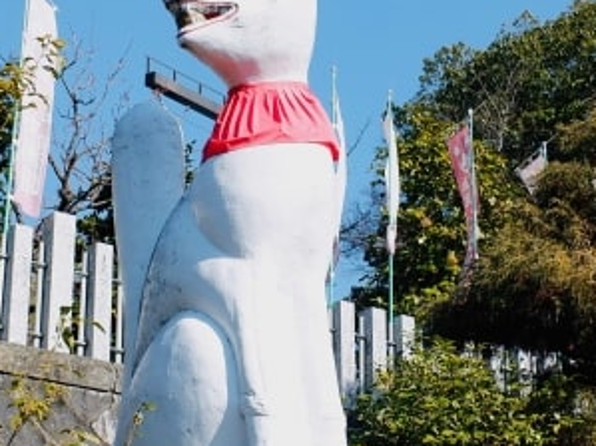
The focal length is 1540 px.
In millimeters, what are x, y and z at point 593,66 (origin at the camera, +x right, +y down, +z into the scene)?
(4721, -2502, 24369)

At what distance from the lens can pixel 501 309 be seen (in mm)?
11733

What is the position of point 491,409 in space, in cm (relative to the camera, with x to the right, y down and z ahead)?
(135, 130, 1075)

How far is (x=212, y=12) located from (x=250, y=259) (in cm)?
98

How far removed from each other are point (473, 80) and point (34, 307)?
54.1 ft

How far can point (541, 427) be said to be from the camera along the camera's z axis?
11107mm

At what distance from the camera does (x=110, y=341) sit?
10146 mm

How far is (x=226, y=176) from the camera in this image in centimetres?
530

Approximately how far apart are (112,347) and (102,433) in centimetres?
87

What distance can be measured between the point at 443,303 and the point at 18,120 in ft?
12.0

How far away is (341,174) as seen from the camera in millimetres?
5733

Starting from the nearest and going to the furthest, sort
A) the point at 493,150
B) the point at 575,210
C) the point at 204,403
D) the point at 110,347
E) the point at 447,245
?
the point at 204,403 < the point at 110,347 < the point at 575,210 < the point at 447,245 < the point at 493,150

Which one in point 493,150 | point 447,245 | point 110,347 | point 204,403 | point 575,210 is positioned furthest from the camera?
point 493,150

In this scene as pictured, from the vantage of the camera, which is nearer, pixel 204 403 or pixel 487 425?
pixel 204 403

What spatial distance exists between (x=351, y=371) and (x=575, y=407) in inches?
65.0

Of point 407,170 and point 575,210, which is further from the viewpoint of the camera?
point 407,170

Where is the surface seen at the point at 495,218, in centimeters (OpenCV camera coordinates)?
(230, -6, 1784)

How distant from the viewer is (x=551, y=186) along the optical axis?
12451 millimetres

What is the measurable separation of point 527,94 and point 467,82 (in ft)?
3.88

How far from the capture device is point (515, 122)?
80.4 ft

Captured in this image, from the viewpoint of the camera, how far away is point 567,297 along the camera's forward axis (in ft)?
37.2

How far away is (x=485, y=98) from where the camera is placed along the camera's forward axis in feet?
81.9

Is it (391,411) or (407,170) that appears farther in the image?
(407,170)
